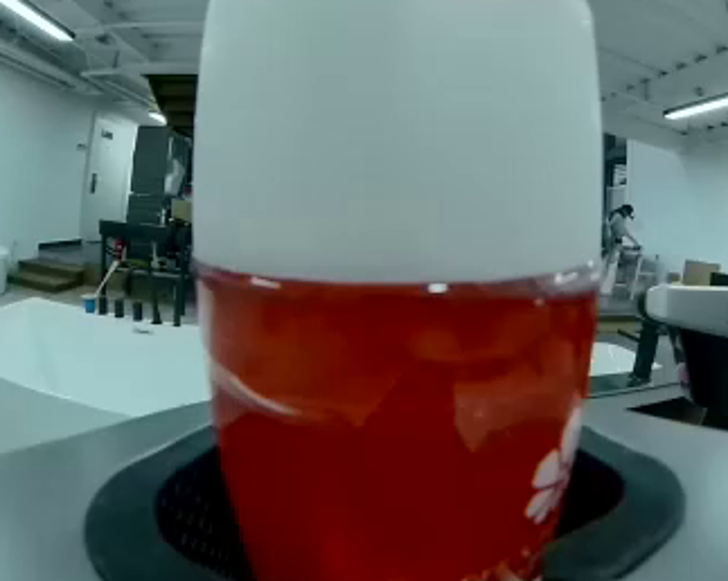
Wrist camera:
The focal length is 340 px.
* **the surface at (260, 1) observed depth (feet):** 0.2
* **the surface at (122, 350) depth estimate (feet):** 4.0
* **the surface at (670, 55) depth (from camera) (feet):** 6.1
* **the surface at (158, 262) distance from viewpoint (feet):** 11.5
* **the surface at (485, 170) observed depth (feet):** 0.2
